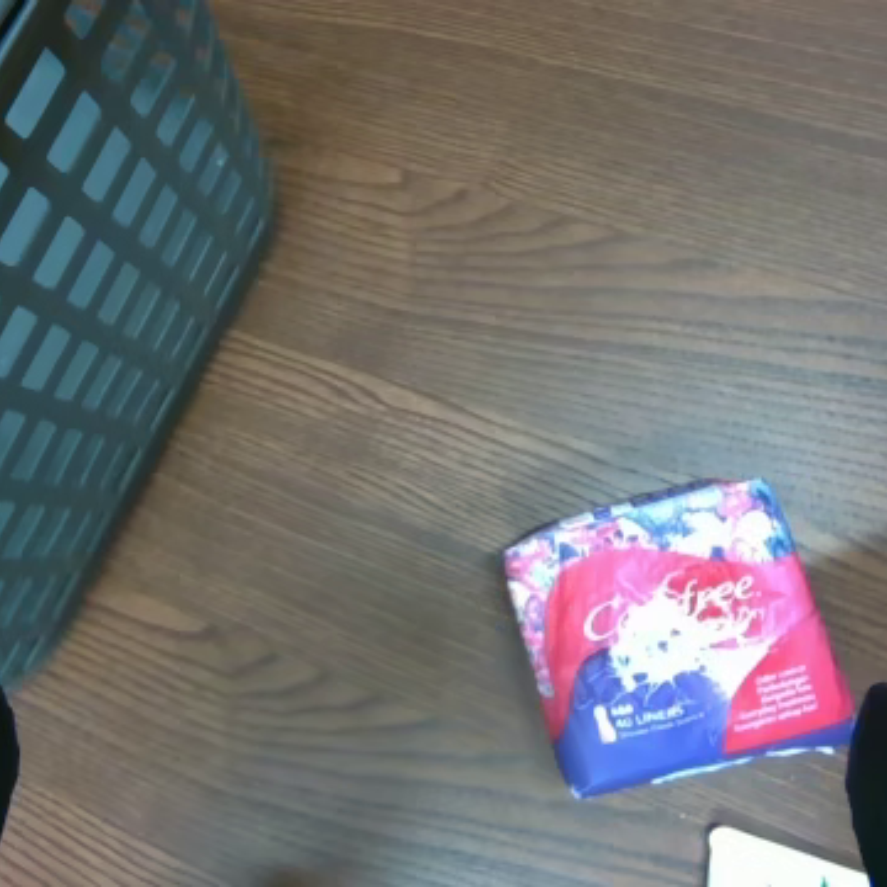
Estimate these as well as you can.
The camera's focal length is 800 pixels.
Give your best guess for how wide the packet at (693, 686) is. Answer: around 12.7 centimetres
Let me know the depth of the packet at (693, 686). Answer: around 34.8 centimetres
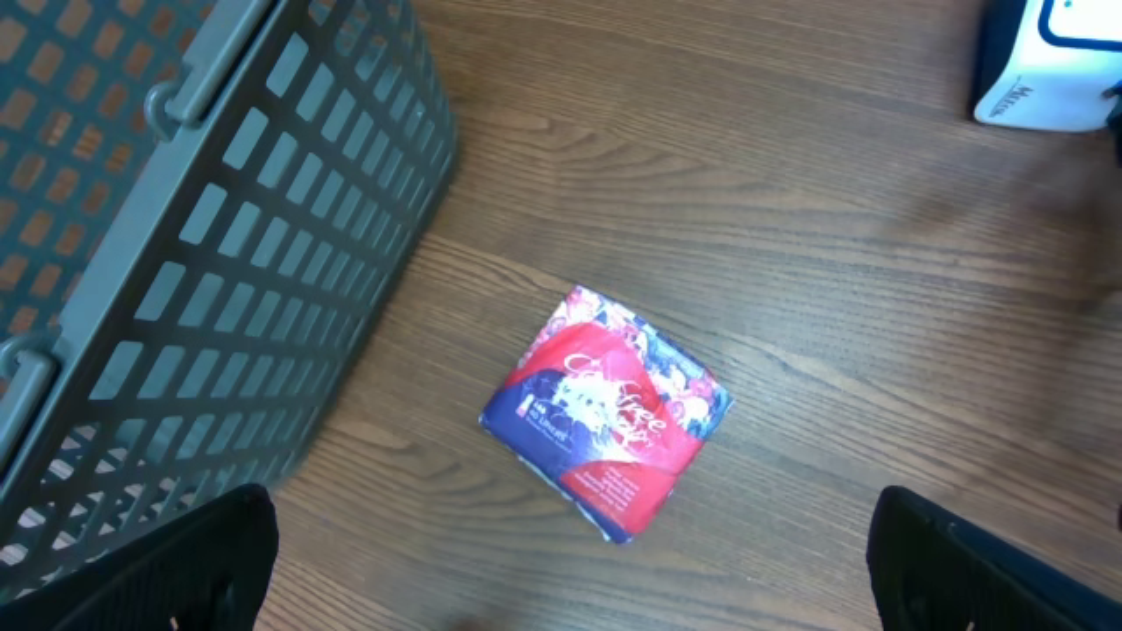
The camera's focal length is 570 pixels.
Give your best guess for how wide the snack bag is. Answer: around 12.8 centimetres
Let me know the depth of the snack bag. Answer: around 36.9 centimetres
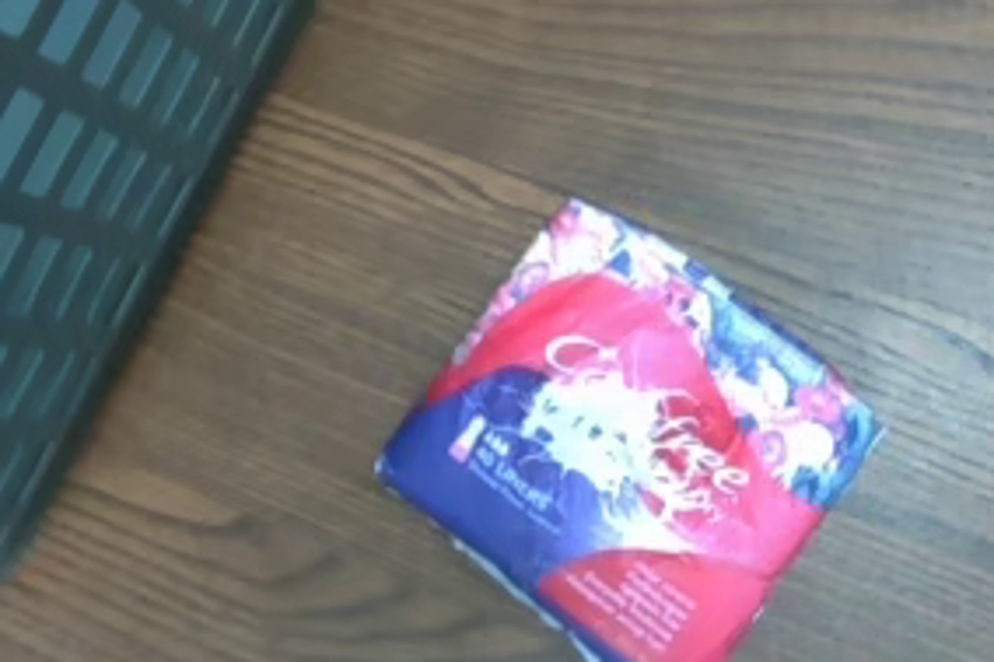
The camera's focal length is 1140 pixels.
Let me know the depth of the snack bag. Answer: around 36.9 centimetres
